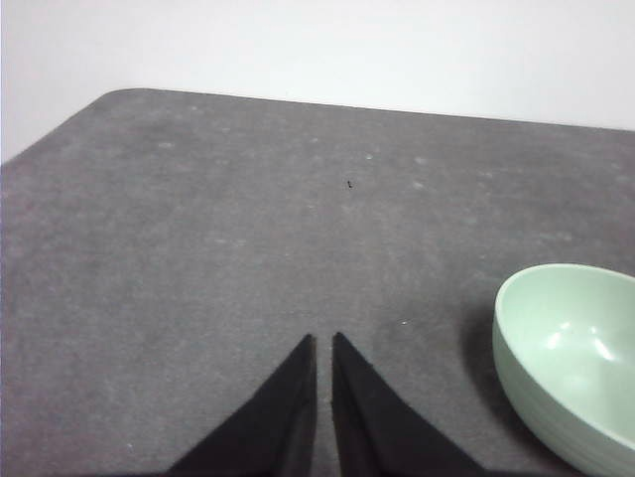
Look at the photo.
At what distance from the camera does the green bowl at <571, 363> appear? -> 275mm
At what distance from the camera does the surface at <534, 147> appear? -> 633mm
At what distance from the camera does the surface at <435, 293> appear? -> 338mm
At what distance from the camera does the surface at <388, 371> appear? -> 271mm
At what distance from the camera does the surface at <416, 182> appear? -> 502mm
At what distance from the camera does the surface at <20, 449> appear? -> 211mm
